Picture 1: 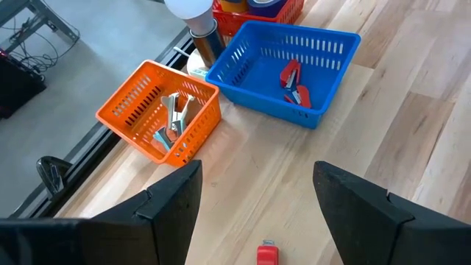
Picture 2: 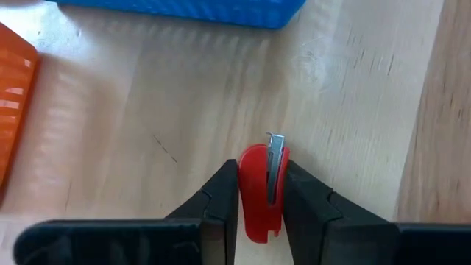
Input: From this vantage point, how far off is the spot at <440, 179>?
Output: 9.6 cm
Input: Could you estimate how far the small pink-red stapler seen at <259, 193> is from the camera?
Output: 9.3 cm
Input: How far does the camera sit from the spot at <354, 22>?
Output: 10.0 cm
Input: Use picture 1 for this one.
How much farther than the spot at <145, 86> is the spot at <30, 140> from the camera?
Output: 154.9 cm
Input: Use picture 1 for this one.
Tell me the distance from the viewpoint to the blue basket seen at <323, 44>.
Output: 28.9 cm
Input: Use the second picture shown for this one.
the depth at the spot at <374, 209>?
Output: 9.8 cm
